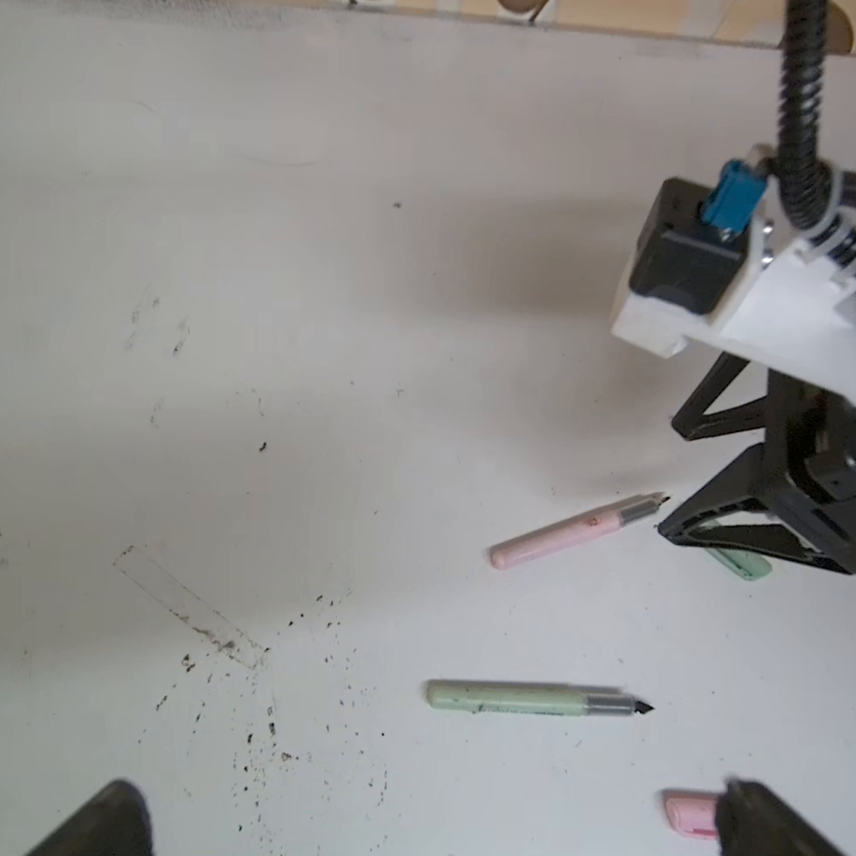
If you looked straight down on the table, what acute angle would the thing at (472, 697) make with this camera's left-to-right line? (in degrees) 2°
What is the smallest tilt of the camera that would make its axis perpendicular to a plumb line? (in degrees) 62°
